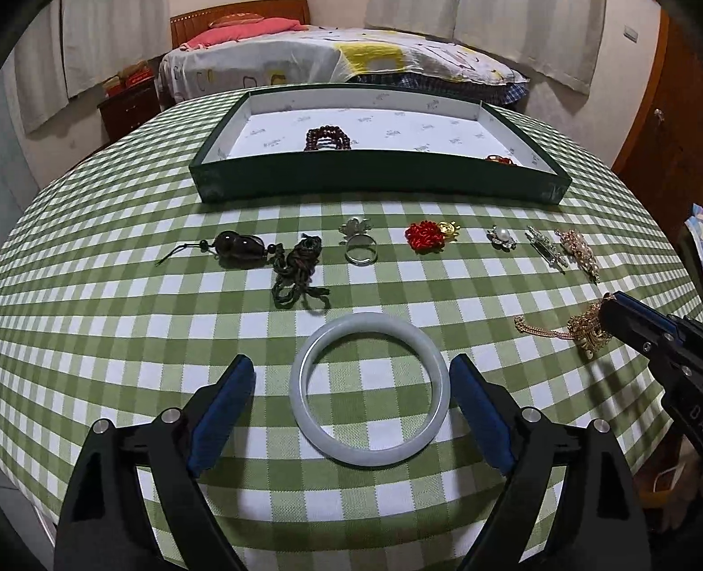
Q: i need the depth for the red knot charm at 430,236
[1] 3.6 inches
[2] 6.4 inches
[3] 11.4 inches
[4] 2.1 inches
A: 2
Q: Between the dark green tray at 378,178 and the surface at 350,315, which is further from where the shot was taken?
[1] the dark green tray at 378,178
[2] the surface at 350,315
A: 1
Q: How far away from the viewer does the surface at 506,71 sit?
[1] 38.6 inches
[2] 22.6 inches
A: 1
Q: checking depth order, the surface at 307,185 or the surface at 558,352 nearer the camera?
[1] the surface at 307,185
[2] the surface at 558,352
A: 2
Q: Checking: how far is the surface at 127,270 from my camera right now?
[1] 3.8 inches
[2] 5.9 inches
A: 2
